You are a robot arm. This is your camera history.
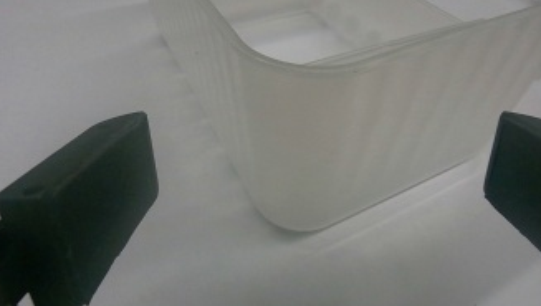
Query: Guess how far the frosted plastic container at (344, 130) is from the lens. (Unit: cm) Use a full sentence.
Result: The range from the camera to the frosted plastic container at (344, 130) is 10.4 centimeters.
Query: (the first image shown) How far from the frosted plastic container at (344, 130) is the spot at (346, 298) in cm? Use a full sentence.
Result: The distance separating the spot at (346, 298) and the frosted plastic container at (344, 130) is roughly 7.1 centimeters.
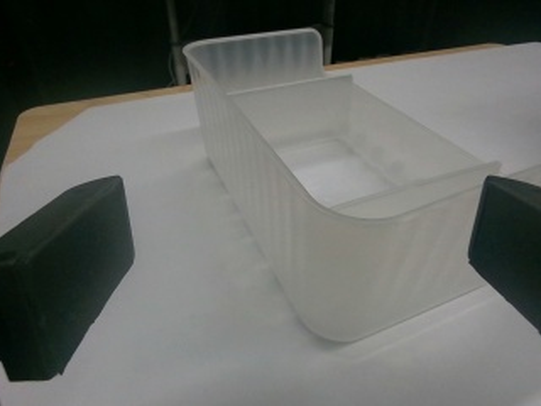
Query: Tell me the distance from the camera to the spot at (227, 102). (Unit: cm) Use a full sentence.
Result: In camera coordinates, the spot at (227, 102) has a depth of 19.5 centimeters.
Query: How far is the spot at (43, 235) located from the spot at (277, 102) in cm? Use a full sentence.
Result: A string stretched from the spot at (43, 235) to the spot at (277, 102) would measure 25.3 centimeters.
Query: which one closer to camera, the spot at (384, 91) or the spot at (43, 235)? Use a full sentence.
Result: Of the spot at (384, 91) and the spot at (43, 235), the camera is closer to the spot at (43, 235).
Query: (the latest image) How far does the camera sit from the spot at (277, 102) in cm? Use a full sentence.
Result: In camera coordinates, the spot at (277, 102) has a depth of 29.8 centimeters.
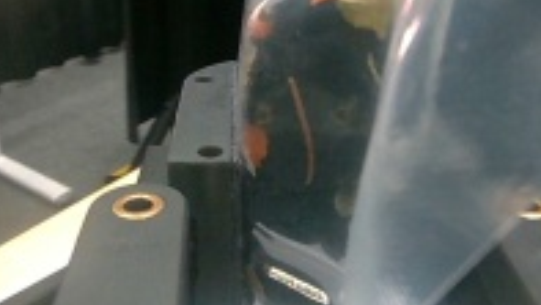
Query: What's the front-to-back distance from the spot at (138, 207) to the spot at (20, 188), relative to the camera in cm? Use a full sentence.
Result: The spot at (20, 188) is more remote from the camera than the spot at (138, 207) by 171.3 centimeters.
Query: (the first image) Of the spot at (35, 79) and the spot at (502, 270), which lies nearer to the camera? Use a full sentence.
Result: In the depth comparison of the spot at (35, 79) and the spot at (502, 270), the closer one is the spot at (502, 270).
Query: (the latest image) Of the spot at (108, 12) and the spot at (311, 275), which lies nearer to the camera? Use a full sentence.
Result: From the camera's viewpoint, the closer of the spot at (108, 12) and the spot at (311, 275) is the spot at (311, 275).
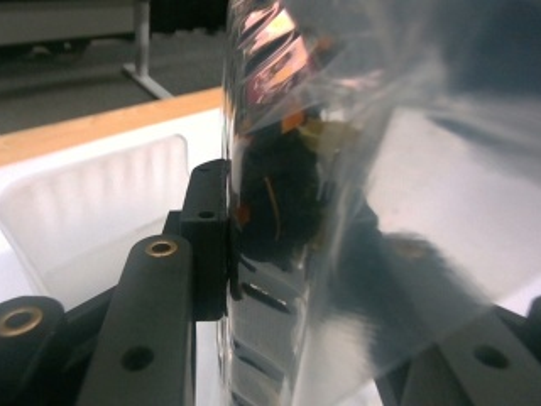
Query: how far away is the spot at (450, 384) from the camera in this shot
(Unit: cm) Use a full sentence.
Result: In camera coordinates, the spot at (450, 384) has a depth of 5.2 centimeters.
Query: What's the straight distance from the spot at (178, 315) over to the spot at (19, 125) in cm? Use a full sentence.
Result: The real-world distance between the spot at (178, 315) and the spot at (19, 125) is approximately 166.1 centimeters.
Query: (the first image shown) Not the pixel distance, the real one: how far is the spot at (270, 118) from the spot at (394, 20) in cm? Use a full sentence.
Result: In the real scene, the spot at (270, 118) and the spot at (394, 20) are separated by 16.2 centimeters, point to point.
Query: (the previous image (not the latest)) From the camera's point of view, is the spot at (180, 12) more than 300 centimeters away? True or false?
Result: false
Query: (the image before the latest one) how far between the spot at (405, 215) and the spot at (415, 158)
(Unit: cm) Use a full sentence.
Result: From the spot at (405, 215) to the spot at (415, 158) it is 0.7 centimeters.
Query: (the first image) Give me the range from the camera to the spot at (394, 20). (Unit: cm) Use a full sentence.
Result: As far as I can tell, the spot at (394, 20) is 22.0 centimeters from the camera.
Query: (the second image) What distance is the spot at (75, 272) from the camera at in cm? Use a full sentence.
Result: The spot at (75, 272) lies at roughly 7.1 centimeters from the camera.
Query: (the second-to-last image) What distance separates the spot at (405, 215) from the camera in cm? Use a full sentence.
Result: The estimated depth of the spot at (405, 215) from the camera is 6.6 centimeters.
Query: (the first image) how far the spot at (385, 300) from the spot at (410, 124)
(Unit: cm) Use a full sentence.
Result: As the crow flies, the spot at (385, 300) to the spot at (410, 124) is 6.8 centimeters.
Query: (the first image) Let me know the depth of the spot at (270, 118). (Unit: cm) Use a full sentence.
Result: Relative to the camera, the spot at (270, 118) sits at a depth of 10.0 centimeters.
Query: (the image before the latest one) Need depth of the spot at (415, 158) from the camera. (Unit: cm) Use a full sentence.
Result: The distance from the camera to the spot at (415, 158) is 6.3 centimeters.
